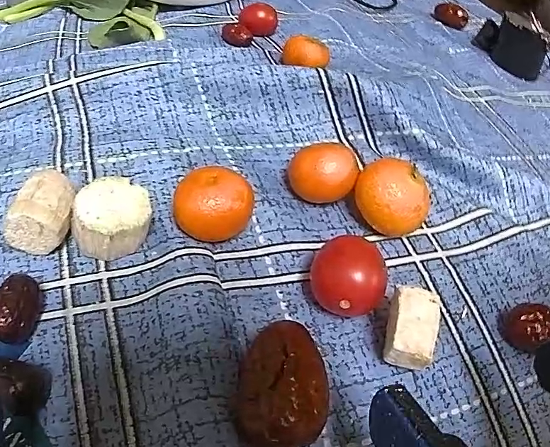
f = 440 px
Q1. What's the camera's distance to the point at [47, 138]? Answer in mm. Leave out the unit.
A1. 223

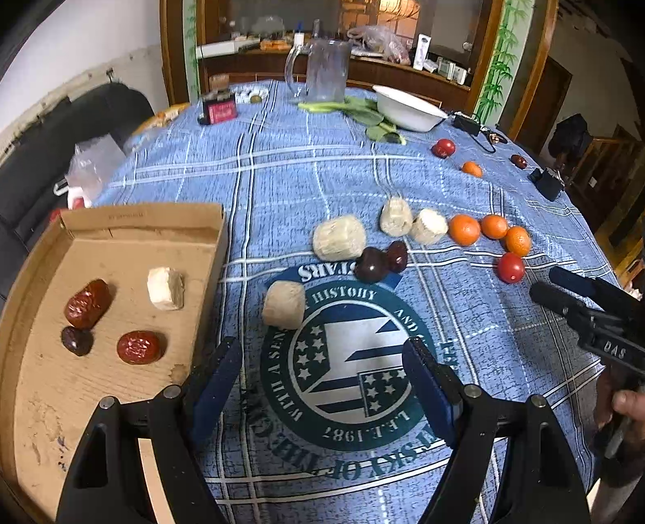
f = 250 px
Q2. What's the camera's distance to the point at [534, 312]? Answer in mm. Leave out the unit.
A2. 184

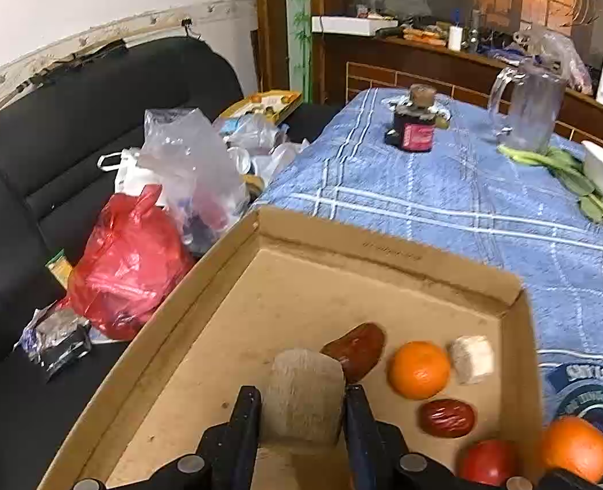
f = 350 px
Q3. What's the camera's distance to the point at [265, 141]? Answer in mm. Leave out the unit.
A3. 960

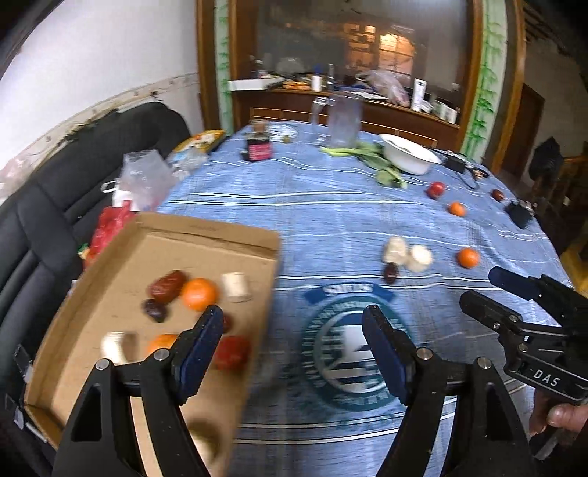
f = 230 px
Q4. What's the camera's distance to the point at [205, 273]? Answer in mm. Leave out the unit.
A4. 238

